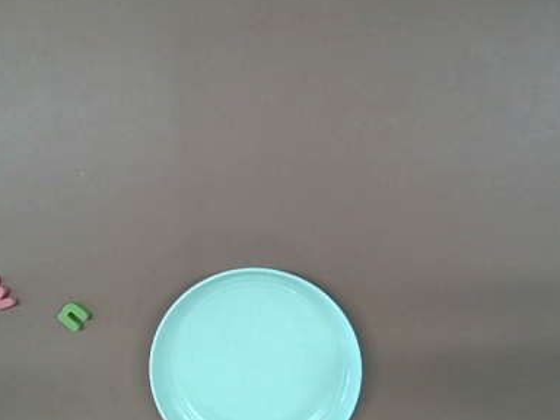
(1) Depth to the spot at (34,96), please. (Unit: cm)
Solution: approx. 52.5 cm
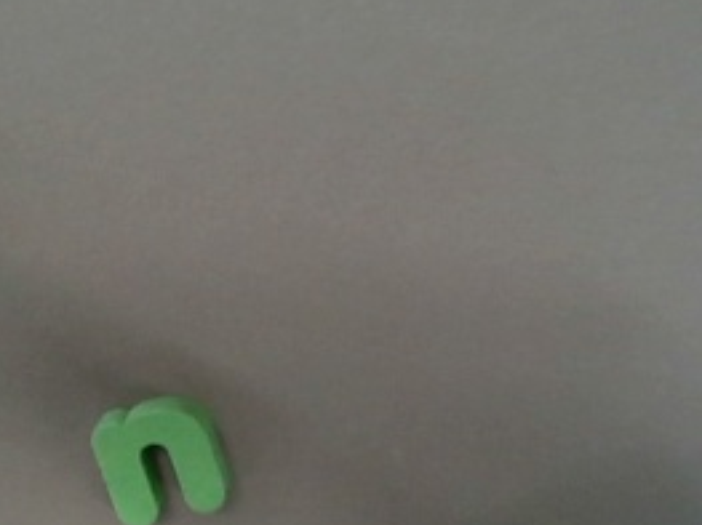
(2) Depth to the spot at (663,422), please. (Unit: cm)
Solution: approx. 21.2 cm
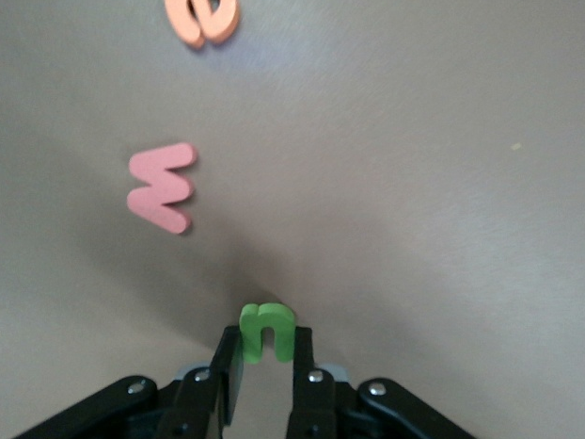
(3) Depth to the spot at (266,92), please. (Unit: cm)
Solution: approx. 14.5 cm
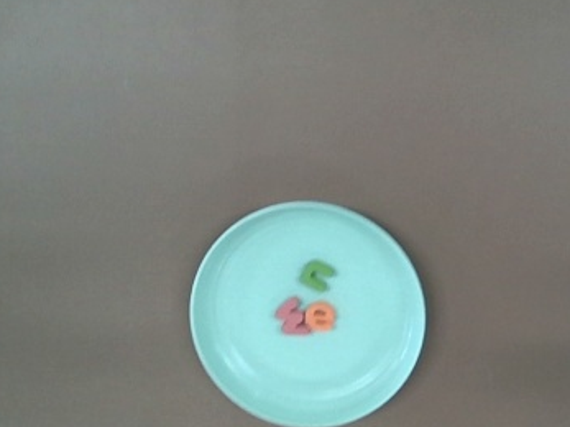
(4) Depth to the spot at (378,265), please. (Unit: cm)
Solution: approx. 53.1 cm
